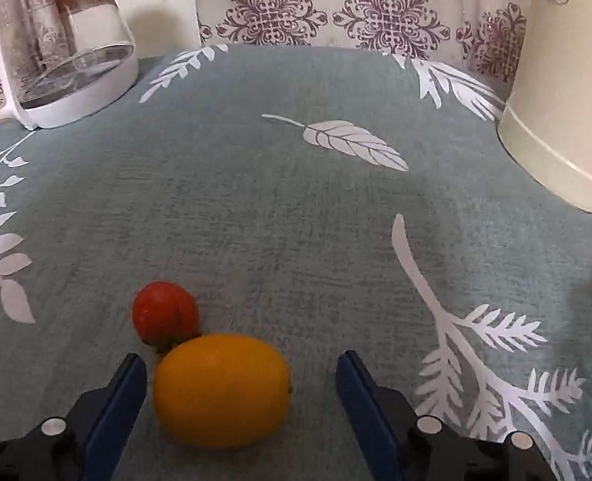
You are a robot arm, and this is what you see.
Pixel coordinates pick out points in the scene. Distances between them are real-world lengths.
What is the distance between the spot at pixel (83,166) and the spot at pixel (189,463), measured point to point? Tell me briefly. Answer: Looks like 215 mm.
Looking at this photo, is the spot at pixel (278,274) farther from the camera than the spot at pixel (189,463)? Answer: Yes.
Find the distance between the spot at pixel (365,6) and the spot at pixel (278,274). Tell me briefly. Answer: Best guess: 390 mm.
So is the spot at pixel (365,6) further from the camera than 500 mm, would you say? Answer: No.
